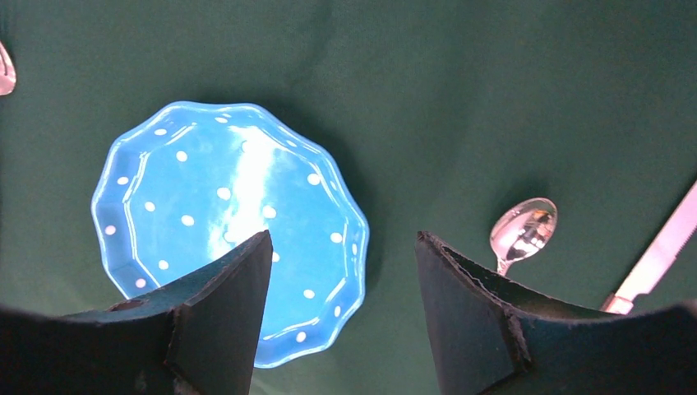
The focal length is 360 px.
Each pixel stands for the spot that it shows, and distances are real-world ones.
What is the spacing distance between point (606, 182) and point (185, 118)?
0.867 feet

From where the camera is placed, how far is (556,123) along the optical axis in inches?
8.25

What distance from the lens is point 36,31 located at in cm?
23.6

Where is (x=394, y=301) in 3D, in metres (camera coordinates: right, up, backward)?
(0.035, -0.076, -0.262)

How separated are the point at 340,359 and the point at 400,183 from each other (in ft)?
0.504

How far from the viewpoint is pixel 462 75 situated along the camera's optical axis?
0.208 meters

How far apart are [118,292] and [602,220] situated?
1.205ft

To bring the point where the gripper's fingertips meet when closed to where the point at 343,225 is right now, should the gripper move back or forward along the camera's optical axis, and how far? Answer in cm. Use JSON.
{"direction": "forward", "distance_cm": 8.7}

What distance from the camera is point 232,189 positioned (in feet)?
0.801

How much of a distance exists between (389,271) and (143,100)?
8.17 inches

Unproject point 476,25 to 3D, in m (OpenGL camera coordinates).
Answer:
(0.073, 0.097, -0.199)

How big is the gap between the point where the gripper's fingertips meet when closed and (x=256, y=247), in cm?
4.0

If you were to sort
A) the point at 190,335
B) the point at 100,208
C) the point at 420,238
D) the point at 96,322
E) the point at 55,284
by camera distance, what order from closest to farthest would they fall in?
the point at 96,322, the point at 190,335, the point at 420,238, the point at 100,208, the point at 55,284

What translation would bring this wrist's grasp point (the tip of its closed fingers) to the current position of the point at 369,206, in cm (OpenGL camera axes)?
(1.7, 1.2, -9.2)

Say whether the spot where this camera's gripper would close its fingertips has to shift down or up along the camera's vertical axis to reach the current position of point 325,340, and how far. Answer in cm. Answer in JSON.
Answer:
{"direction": "down", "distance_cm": 8.5}

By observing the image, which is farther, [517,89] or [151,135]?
[151,135]

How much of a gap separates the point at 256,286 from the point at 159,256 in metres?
0.186

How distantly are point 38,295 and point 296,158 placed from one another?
0.275 metres

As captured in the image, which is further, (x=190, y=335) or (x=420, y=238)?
(x=420, y=238)

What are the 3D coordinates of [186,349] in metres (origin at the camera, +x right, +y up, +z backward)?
(-0.032, -0.030, -0.070)

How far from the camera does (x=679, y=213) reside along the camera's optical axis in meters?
0.215

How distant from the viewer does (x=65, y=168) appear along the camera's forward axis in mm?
266

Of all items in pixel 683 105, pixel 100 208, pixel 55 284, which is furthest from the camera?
pixel 55 284

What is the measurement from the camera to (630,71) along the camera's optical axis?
0.642 ft

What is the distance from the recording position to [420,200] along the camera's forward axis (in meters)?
0.235

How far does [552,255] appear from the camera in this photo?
0.771ft
